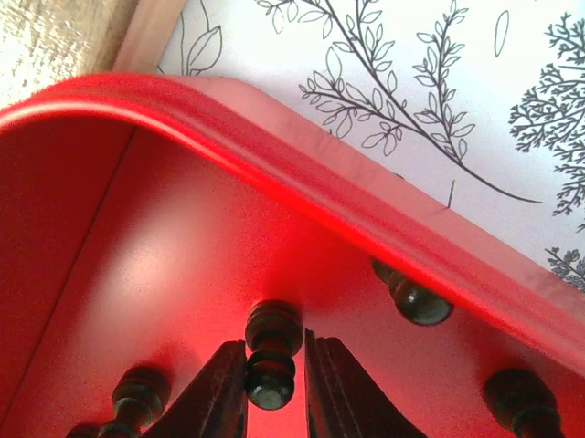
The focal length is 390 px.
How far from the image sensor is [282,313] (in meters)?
0.10

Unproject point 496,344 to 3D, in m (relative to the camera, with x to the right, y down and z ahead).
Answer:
(0.056, 0.034, 0.108)

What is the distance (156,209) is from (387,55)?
6.6 centimetres

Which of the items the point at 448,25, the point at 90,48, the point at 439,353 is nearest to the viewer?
the point at 90,48

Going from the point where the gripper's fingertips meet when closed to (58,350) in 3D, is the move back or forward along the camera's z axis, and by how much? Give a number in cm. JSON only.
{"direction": "forward", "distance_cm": 1.7}

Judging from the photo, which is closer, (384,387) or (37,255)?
(37,255)

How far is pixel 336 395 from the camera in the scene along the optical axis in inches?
2.71

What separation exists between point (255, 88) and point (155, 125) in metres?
0.06

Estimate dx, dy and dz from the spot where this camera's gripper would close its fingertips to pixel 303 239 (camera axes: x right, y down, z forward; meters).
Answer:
(0.004, -0.030, 0.004)

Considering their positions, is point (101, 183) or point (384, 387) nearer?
point (101, 183)

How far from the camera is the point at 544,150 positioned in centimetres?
9.4

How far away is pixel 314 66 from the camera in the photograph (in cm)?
9.0

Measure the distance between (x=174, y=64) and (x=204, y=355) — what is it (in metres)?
0.08

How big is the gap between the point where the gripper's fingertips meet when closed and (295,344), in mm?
7

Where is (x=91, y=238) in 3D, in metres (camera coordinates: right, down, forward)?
(-0.053, 0.005, 0.100)

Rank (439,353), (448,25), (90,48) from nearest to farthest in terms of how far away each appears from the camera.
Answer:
1. (90,48)
2. (448,25)
3. (439,353)

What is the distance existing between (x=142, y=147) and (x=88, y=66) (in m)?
0.03

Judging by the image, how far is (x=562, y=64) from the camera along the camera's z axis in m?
0.09

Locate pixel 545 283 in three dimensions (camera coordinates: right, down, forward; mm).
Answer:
(60, 15, 95)

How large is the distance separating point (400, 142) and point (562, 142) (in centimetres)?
3.7

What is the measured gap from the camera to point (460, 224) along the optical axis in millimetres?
94

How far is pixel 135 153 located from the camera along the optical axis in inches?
3.65

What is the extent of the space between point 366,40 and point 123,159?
0.06 meters

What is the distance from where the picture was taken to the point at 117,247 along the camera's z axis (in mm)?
101

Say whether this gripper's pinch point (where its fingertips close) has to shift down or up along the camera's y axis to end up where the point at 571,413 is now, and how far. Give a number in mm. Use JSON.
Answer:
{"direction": "down", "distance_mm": 21}

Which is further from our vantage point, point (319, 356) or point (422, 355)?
point (422, 355)

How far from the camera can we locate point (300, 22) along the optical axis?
87 millimetres
